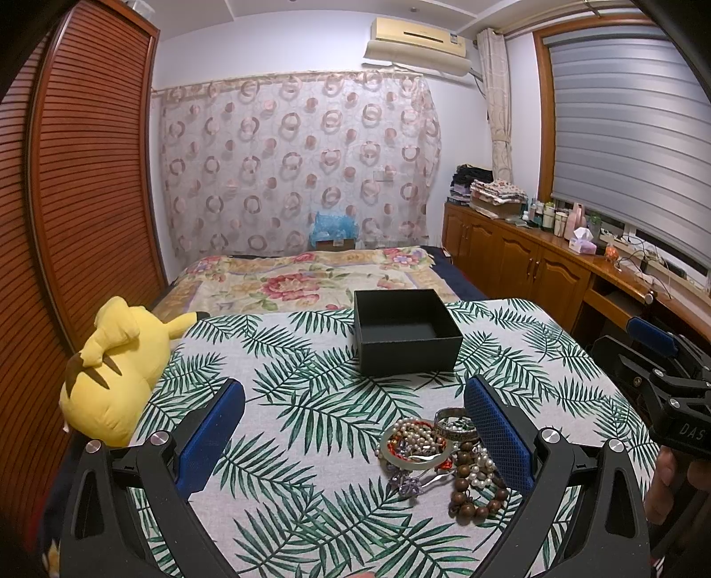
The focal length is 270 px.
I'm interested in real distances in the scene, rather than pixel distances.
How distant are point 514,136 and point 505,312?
6.840 feet

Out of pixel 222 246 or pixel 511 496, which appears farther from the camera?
pixel 222 246

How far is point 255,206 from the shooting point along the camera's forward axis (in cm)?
197.4

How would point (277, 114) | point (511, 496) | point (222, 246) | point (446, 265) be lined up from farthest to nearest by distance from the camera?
point (222, 246) → point (277, 114) → point (446, 265) → point (511, 496)

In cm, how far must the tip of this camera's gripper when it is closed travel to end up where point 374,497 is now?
16.0

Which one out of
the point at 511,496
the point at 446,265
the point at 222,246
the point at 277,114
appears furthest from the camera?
the point at 222,246

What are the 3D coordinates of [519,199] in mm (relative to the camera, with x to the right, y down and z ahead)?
(1161, -730, 1581)

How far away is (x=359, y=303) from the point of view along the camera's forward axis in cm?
42.2

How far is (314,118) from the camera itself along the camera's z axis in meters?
1.75

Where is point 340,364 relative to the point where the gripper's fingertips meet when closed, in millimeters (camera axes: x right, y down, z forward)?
(-19, 48, 231)

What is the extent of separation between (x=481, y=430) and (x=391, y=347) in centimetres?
22.4

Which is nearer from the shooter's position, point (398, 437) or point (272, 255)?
point (398, 437)

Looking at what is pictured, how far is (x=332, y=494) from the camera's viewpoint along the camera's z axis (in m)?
0.20

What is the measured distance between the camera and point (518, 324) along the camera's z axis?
43.7cm

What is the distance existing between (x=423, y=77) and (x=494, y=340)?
2.37 m

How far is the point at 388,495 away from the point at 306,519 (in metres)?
0.08

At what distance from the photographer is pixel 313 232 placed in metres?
2.15

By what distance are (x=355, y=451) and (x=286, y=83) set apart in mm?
2318

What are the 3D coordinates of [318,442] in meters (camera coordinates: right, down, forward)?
(-0.038, 0.144, 0.255)

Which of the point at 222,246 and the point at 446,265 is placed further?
the point at 222,246

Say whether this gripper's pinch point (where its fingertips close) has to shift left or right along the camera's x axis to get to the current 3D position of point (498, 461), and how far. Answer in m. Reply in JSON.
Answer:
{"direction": "right", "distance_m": 0.050}

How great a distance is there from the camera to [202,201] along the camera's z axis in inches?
72.62

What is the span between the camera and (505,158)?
1743 mm

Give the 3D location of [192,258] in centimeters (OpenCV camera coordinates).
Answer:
(-141.0, -38.3, 204.5)

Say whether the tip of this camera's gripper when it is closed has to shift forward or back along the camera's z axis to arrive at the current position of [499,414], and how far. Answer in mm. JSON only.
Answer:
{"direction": "back", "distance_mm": 50}

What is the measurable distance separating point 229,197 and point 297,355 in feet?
6.52

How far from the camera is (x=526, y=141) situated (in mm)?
1549
